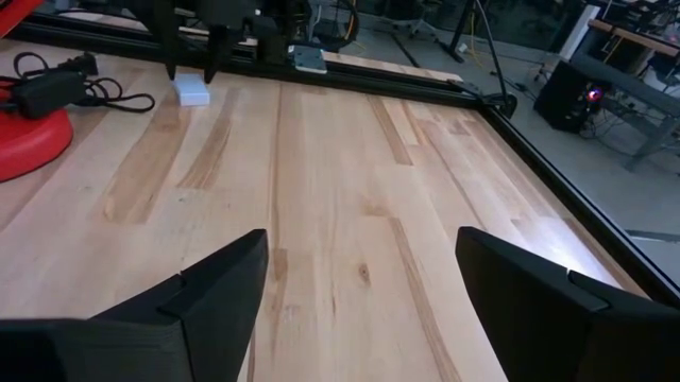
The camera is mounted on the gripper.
The side of the gripper that the small white block located at (x=189, y=85) is on is the left.
The approach-axis offset between the TCP and the small white block located at (x=189, y=85) is 35.6 cm.
